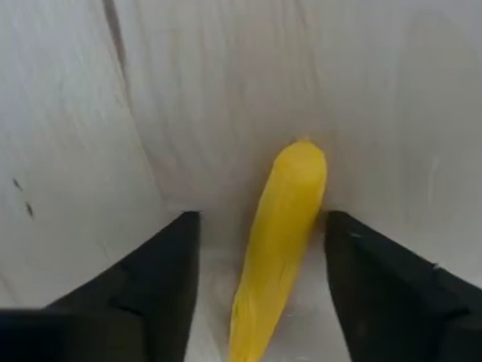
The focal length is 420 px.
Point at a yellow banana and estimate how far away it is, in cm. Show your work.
Pixel: (274, 259)
Endpoints: (247, 252), (298, 271)
Size in the image = sqrt((298 - 247)^2 + (271 - 252)^2) = 54 px
Real size: about 1.3 cm
Depth = focal length * real size / size in the image = 420 * 1.3 / 54 = 10.1 cm
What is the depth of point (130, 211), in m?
0.102
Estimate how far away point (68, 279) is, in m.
0.106
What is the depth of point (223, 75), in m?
0.094
